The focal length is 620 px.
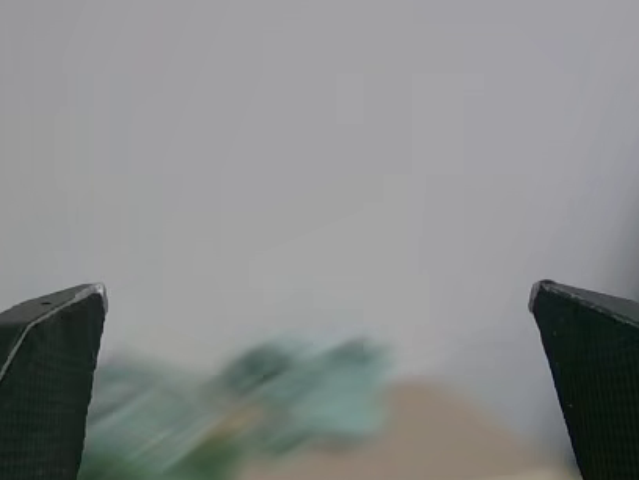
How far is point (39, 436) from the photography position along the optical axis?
7.2 cm

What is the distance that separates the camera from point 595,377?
87mm

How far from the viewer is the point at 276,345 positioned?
0.687 meters

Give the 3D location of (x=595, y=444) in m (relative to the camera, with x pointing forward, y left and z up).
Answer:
(0.087, -0.037, -0.028)

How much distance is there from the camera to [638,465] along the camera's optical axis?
77mm

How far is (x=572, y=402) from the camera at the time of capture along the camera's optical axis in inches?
3.67

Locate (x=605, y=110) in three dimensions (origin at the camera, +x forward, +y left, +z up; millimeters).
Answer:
(894, -390, 178)

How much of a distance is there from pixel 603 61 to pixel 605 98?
51 mm

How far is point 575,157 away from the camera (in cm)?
89.1

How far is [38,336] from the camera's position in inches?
2.88

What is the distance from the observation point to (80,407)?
88mm

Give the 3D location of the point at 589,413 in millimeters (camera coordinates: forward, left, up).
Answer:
(89, -37, -24)

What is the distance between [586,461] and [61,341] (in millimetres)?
74

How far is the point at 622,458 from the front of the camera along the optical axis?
0.264 feet
